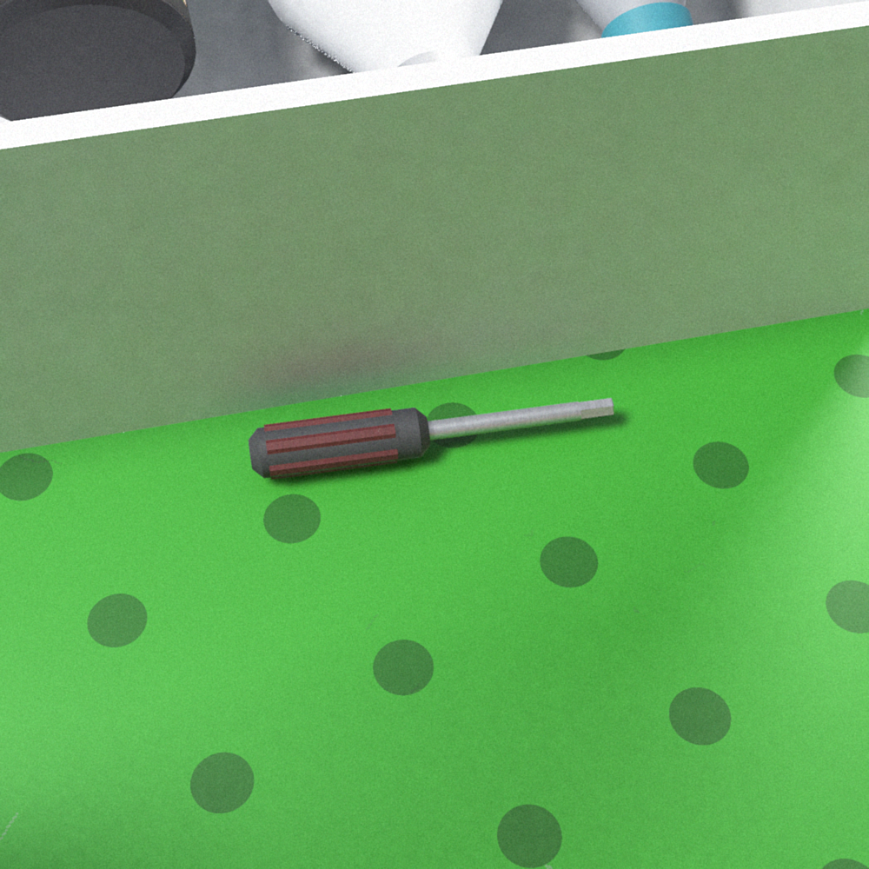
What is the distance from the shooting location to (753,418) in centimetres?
44.9

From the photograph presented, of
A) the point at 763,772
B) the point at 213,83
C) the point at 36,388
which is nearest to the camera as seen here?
the point at 763,772

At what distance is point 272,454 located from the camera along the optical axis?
42.5 cm

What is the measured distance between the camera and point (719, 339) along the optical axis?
0.465 meters

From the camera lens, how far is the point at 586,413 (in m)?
0.439

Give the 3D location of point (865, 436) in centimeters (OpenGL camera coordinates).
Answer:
(12.8, -0.1, -44.6)

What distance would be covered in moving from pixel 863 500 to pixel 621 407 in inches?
2.96

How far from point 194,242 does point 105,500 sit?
0.090 m

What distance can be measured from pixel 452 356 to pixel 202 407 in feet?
0.249

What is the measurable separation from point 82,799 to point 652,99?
0.751 feet

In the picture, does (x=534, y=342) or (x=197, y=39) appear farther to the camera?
(x=197, y=39)

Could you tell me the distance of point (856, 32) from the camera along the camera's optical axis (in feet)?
1.215

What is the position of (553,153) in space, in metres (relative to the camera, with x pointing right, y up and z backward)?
(0.031, 0.072, -0.384)

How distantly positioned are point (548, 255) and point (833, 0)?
12.8cm

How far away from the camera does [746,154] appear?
0.399m

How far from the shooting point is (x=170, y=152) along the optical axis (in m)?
0.356

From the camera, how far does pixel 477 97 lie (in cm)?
36.2

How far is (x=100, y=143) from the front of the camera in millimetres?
349

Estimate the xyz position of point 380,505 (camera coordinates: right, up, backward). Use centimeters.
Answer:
(-1.6, -2.0, -43.2)

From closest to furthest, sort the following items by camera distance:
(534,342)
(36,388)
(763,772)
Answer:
(763,772), (36,388), (534,342)

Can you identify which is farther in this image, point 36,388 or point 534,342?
point 534,342

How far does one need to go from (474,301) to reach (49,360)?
0.393 feet

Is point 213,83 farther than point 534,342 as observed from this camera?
Yes
